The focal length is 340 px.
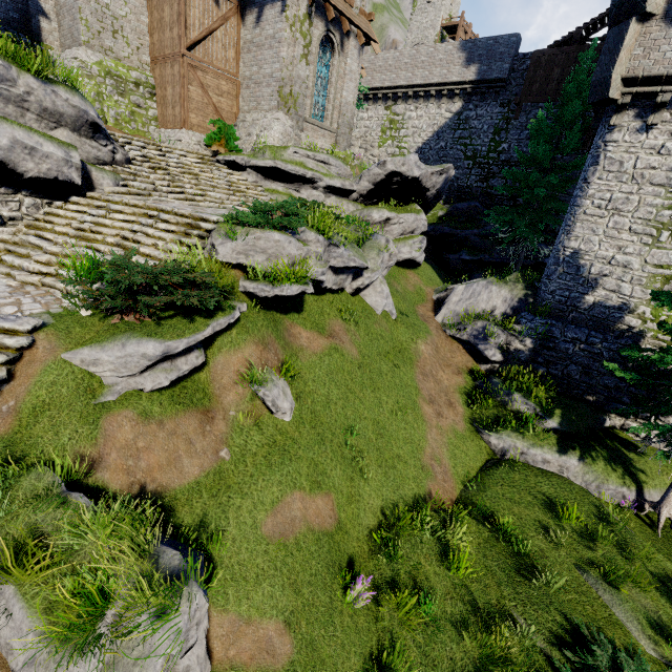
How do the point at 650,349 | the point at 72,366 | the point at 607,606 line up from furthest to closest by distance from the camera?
the point at 650,349 → the point at 607,606 → the point at 72,366

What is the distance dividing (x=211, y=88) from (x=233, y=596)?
2004cm

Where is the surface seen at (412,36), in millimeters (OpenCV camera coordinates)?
(10917, -42992, 48188)

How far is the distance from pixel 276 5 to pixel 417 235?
12.2m

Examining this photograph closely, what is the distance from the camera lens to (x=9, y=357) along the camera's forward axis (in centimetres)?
545

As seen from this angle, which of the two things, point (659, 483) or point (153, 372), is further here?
point (659, 483)

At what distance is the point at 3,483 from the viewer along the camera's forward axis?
4465 mm

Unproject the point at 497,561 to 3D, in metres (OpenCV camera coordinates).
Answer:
(3.99, 5.57, 8.31)

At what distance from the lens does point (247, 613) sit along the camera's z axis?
5605mm

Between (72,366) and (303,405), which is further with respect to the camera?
(303,405)

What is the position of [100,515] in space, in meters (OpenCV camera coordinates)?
(-3.02, 2.29, 4.30)

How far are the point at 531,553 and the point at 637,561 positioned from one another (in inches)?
102

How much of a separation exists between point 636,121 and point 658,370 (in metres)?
8.47

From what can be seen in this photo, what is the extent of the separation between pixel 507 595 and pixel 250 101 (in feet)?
72.0

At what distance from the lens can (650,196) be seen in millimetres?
11336

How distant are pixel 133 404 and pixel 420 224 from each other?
17163 mm

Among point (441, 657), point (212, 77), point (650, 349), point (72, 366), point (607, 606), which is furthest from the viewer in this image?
point (212, 77)

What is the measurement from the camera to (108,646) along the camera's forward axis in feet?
13.3

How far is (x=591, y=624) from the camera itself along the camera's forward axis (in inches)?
275

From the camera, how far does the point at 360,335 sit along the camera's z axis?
11.6 meters

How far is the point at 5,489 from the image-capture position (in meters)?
4.43

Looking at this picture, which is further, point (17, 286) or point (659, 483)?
point (659, 483)

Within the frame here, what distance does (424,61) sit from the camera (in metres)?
26.5
